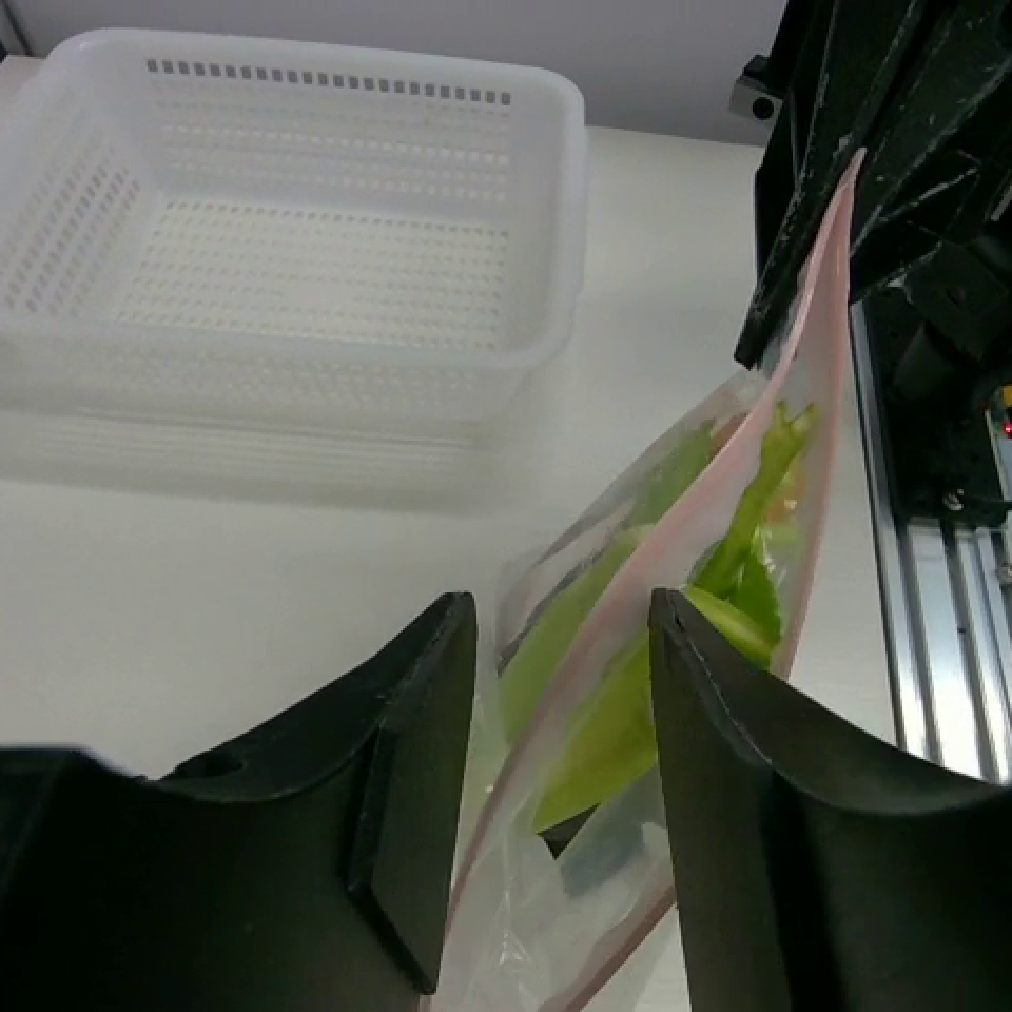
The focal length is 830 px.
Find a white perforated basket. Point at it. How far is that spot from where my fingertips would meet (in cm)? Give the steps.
Where the fingertips would meet: at (559, 613), depth ≈ 14.9 cm
White perforated basket: at (218, 226), depth ≈ 60.2 cm
Ahead = object depth - fingertip depth = 60.2 - 14.9 = 45.3 cm
Right of the fingertips ≈ -24.9 cm
Down from the fingertips ≈ -22.6 cm
Straight-line distance = √(ahead² + right² + down²) = √(45.3² + (-24.9)² + (-22.6)²) = 56.4 cm
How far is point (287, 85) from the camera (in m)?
0.562
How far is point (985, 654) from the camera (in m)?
0.471
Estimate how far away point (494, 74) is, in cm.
55.2
